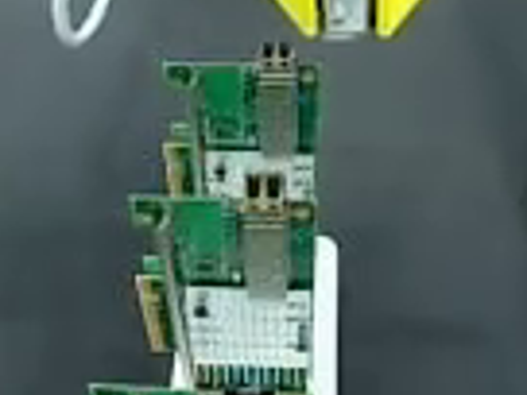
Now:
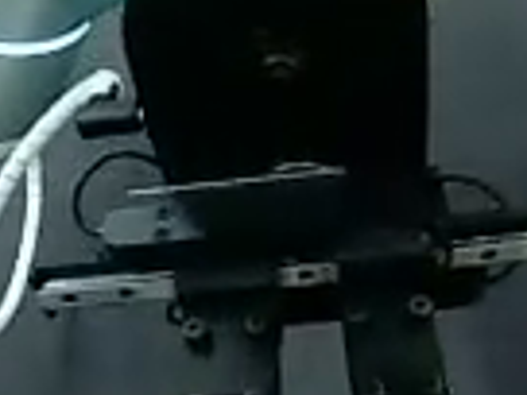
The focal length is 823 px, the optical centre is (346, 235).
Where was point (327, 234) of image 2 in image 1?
out of view
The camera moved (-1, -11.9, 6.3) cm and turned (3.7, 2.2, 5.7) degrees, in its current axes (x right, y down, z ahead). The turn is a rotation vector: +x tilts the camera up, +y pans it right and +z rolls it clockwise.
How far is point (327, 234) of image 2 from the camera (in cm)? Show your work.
Match in image 1: out of view, so can't triangulate
Depth by eye ≈ 19.2 cm
